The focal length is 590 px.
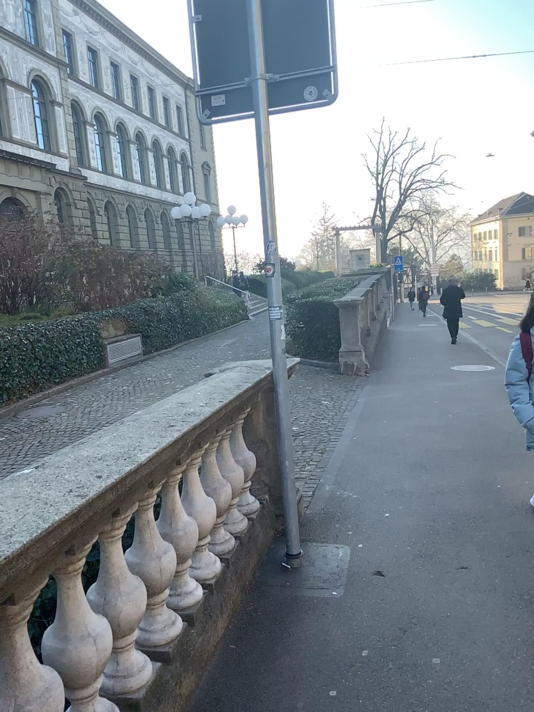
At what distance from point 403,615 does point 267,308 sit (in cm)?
161

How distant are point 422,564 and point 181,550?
1520mm

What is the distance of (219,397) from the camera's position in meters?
2.64

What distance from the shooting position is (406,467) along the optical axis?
16.3ft

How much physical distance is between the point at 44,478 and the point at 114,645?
73 centimetres

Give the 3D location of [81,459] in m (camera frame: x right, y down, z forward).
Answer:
(-0.55, 0.33, 1.74)

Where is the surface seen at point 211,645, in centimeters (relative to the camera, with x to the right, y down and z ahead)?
(-23, 124, 246)

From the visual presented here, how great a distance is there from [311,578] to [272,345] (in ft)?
4.12

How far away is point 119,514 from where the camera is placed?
67.2 inches

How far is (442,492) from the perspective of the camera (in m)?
4.36

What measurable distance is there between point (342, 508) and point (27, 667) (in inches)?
116

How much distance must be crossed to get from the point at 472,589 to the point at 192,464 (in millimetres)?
1605

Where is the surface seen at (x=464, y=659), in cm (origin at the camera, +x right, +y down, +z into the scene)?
(82, 128, 243)

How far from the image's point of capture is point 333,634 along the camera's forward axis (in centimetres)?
263

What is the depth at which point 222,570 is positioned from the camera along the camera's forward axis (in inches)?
113

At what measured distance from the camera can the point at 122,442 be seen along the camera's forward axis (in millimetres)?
1897

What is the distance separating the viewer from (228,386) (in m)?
2.82

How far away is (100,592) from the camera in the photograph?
186 centimetres
